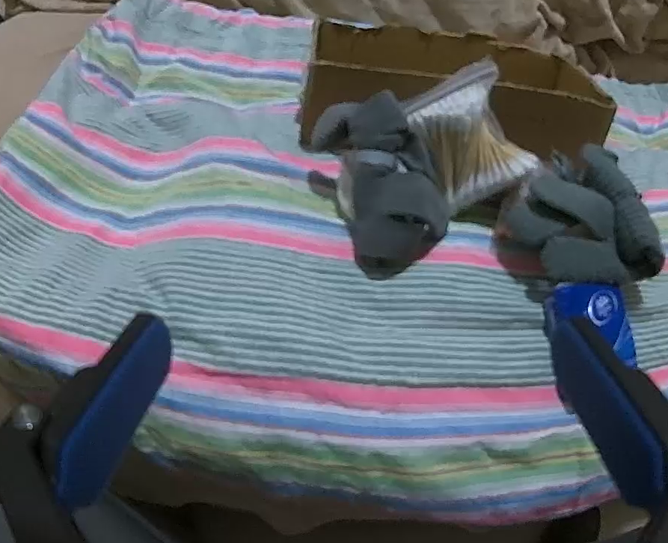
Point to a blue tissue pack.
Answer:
[598, 311]

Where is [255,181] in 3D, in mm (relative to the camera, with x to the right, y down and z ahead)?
(-52, -58, 295)

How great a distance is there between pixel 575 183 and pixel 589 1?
0.40 meters

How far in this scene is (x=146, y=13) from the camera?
41.9cm

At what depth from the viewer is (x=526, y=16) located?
47.8 centimetres

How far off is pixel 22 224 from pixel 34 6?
570 millimetres

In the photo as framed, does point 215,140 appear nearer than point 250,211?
No

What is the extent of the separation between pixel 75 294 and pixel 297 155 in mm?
183

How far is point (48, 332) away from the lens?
21.4 cm

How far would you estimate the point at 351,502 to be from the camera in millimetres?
236

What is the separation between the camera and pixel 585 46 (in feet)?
1.73

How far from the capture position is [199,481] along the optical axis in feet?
0.79

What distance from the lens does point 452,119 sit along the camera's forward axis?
0.892ft

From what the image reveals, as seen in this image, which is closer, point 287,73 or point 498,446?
point 498,446

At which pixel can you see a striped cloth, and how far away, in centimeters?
[182, 218], 27.9 centimeters

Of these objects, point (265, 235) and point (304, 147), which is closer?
point (265, 235)

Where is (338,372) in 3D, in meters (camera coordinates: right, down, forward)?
(0.002, 0.051, 0.230)

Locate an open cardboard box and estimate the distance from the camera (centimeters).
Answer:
[374,71], 28.9 centimeters

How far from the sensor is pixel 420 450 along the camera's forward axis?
223 mm

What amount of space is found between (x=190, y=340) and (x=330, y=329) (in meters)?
0.07
